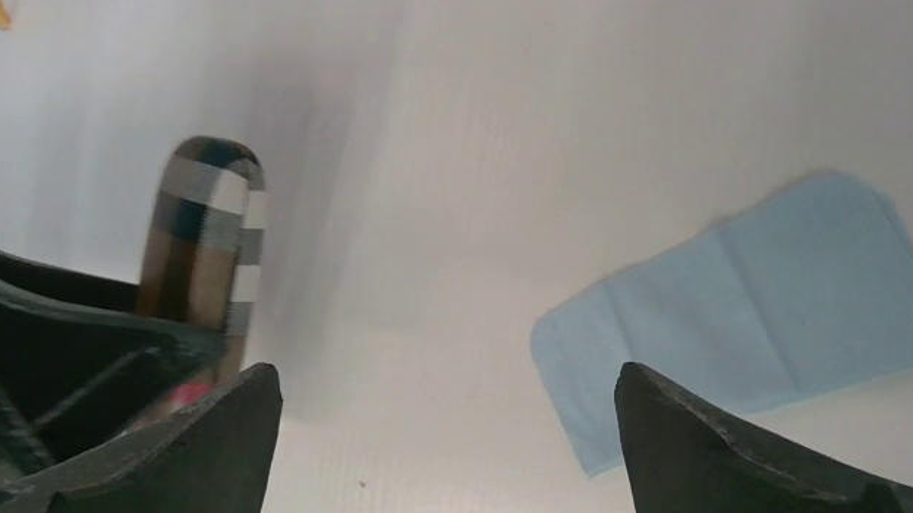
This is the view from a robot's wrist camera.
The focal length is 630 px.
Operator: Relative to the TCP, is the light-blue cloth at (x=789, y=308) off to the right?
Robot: yes
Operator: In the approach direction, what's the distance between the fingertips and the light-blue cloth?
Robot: 0.053 m
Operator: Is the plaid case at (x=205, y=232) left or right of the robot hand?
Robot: left
